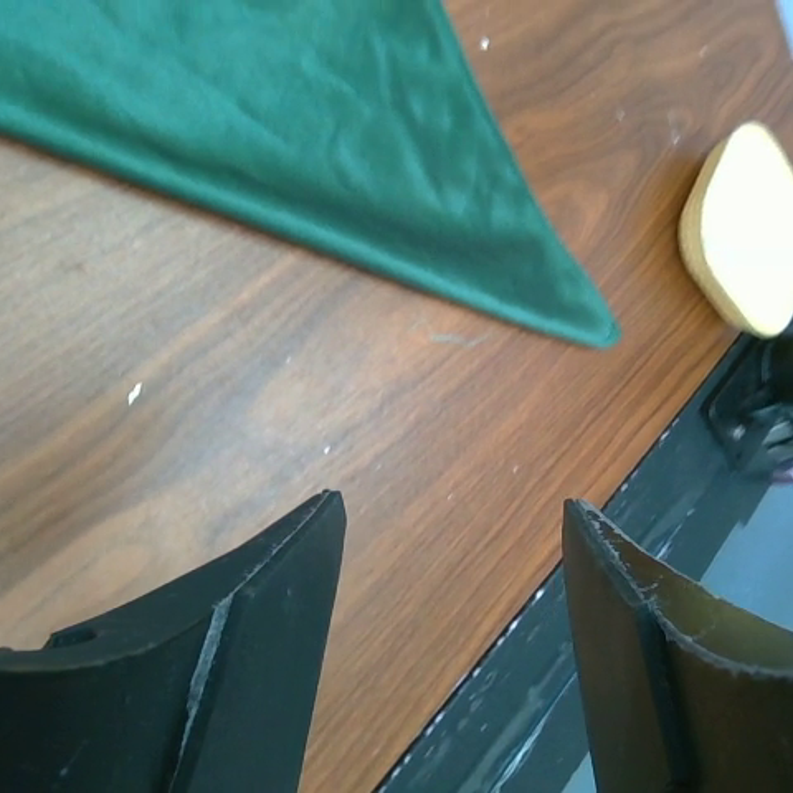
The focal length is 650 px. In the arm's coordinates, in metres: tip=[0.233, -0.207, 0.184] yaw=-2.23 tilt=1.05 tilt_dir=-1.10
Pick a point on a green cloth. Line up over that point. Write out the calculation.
Green cloth: at (331, 124)
Going straight down, the gripper lands at: (232, 473)
Gap right in the image ~ 0.041 m
Gap up in the image ~ 0.171 m
Image right, in the arm's axes = (cos(yaw), sin(yaw)) = (cos(-2.23), sin(-2.23)) = (-0.612, -0.790)
Image up, in the arm's axes = (-sin(yaw), cos(yaw)) = (0.790, -0.612)
Move = gap right * image right + gap up * image up = 0.041 * (-0.612, -0.790) + 0.171 * (0.790, -0.612) = (0.110, -0.137) m
New position = tip + move = (0.233, -0.207) + (0.110, -0.137) = (0.343, -0.344) m
Length of the move = sqrt(0.110**2 + (-0.137)**2) = 0.176 m
Lined up already (within 0.02 m)? 0.176 >= 0.02, so no
